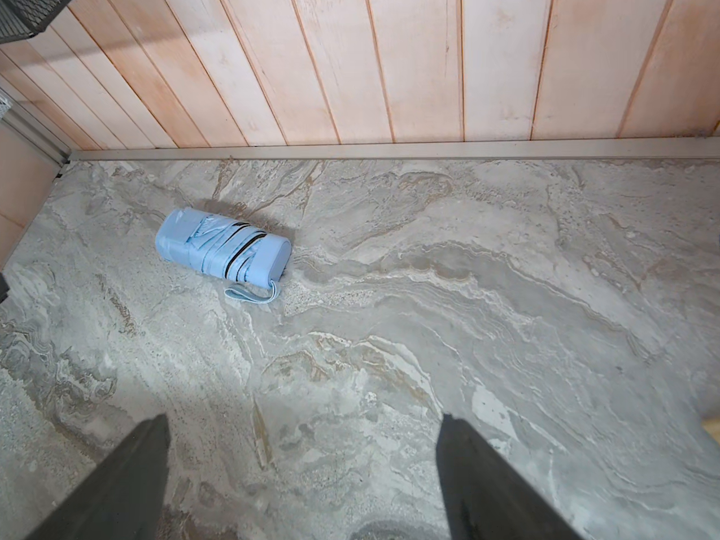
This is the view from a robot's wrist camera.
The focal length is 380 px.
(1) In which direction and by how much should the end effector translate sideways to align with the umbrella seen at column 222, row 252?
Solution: Left: 92 millimetres.
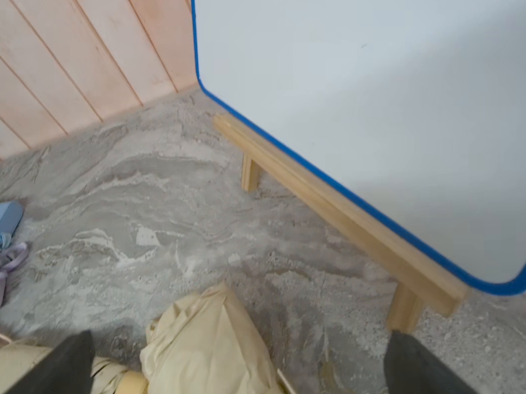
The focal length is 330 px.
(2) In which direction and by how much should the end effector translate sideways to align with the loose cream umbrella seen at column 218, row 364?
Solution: Left: 17 millimetres.
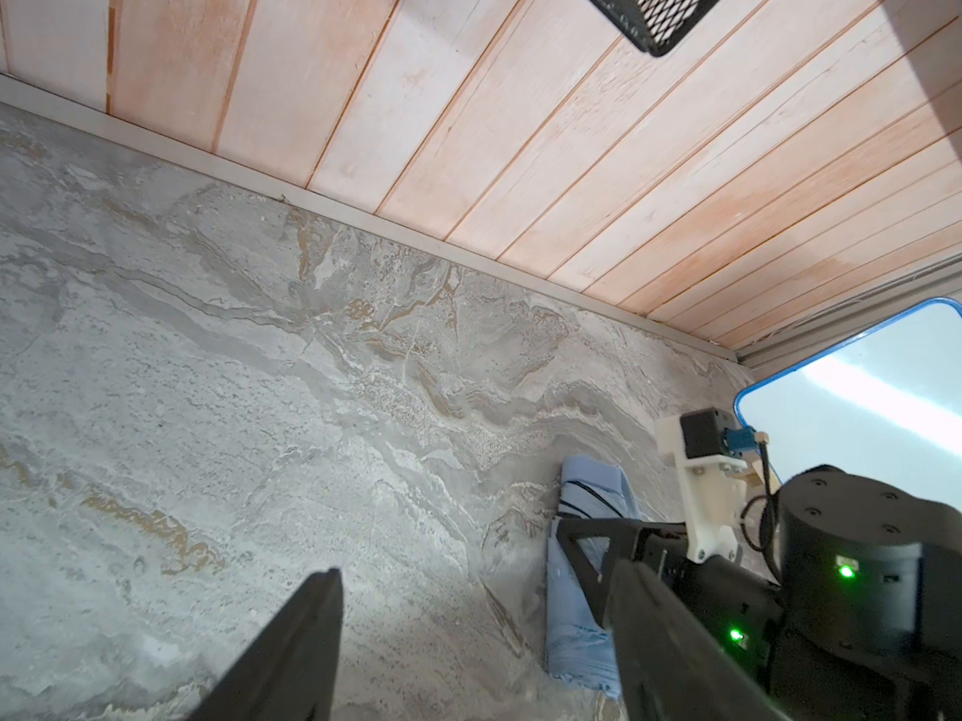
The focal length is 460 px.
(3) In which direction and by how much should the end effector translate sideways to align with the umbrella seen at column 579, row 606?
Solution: Right: 70 millimetres.
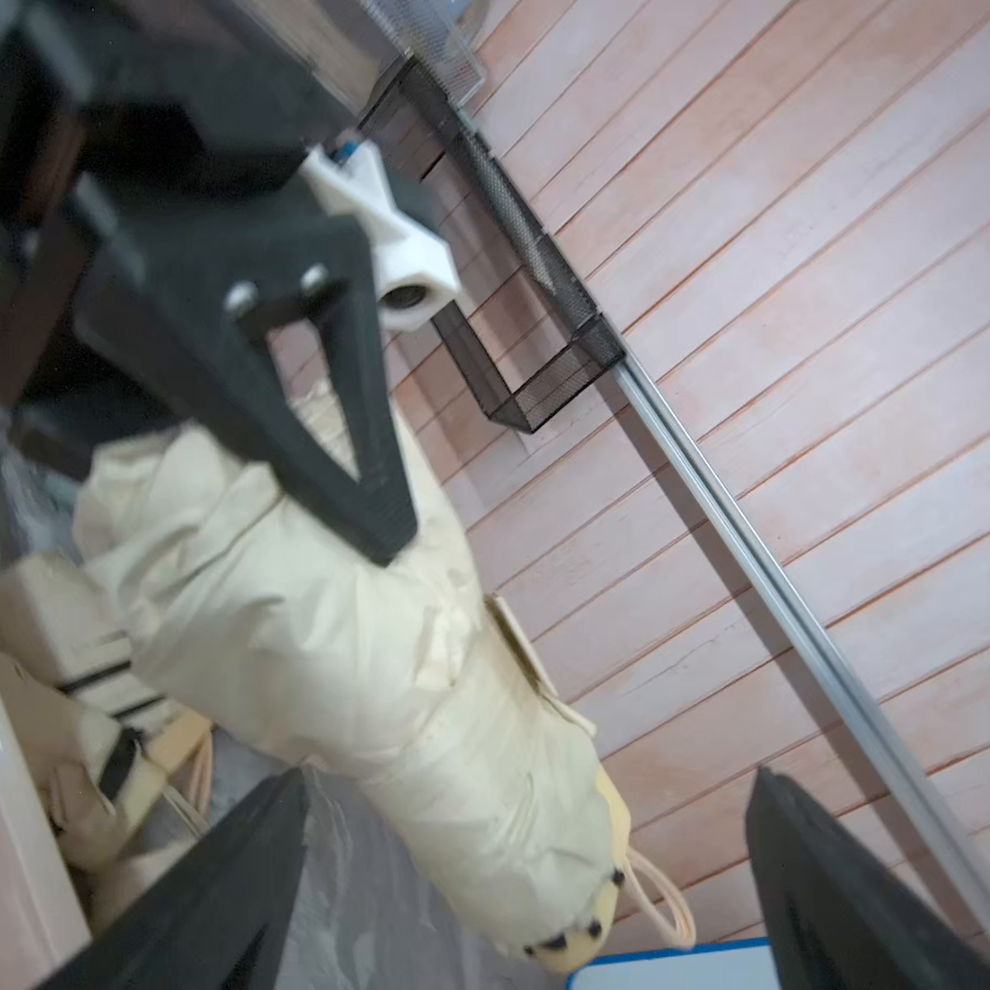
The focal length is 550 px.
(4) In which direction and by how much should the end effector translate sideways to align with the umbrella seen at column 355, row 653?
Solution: Left: 40 millimetres.
